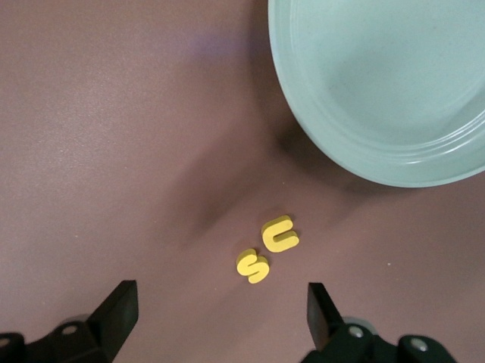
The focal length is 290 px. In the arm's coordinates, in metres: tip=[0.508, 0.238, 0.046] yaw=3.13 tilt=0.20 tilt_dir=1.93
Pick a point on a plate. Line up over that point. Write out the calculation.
Plate: pixel (381, 77)
Where the gripper would land: (223, 241)
Error right in the image ≈ 0.104 m
Error up in the image ≈ 0.113 m
Image right, in the arm's axes = (cos(yaw), sin(yaw)) = (cos(3.13), sin(3.13)) = (-1.000, 0.012)
Image up, in the arm's axes = (-sin(yaw), cos(yaw)) = (-0.012, -1.000)
Move = error right × image right + error up × image up = 0.104 × (-1.000, 0.012) + 0.113 × (-0.012, -1.000) = (-0.105, -0.112) m
Goal = tip + move = (0.508, 0.238) + (-0.105, -0.112) = (0.403, 0.126) m
Length of the move = √((-0.105)² + (-0.112)²) = 0.154 m
Lined up before moving (within 0.02 m)? 0.154 ≥ 0.02, so no
